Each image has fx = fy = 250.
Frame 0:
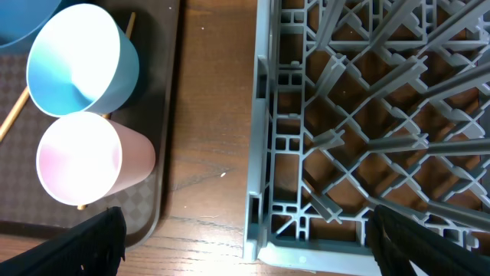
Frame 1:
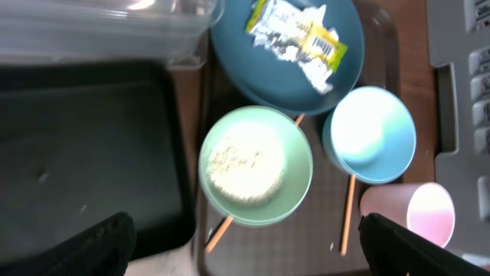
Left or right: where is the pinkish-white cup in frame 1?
Right
